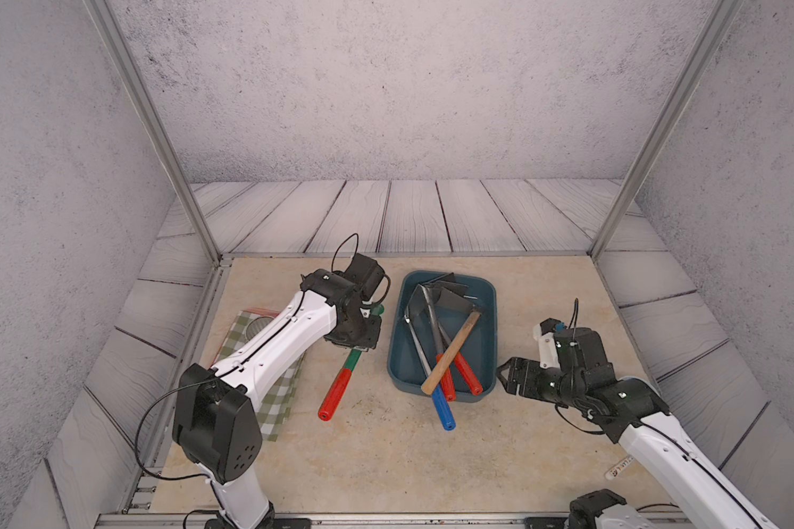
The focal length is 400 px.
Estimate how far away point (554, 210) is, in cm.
116.1
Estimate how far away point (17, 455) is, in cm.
59.9
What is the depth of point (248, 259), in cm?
125.2
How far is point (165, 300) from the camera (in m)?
1.018
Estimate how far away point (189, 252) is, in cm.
113.7
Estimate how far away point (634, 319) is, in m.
1.079
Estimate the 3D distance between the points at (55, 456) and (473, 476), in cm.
75.5
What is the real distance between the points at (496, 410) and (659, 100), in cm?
79.8
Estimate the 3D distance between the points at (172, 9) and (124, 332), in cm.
65.2
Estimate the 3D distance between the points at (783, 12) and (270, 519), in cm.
121.2
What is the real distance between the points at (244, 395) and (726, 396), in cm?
91.5
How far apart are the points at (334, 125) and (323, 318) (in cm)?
59.0
